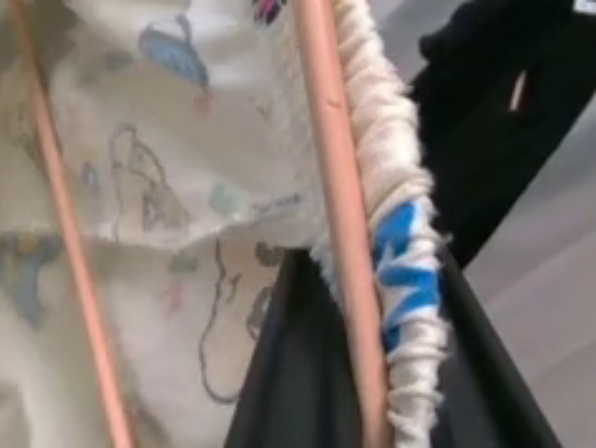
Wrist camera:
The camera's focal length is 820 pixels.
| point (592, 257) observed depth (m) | 1.33 |
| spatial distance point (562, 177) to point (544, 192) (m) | 0.04 |
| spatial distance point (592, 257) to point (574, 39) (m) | 0.82 |
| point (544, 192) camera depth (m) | 1.37 |
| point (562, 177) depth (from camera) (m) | 1.34 |
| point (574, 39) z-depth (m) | 0.58 |
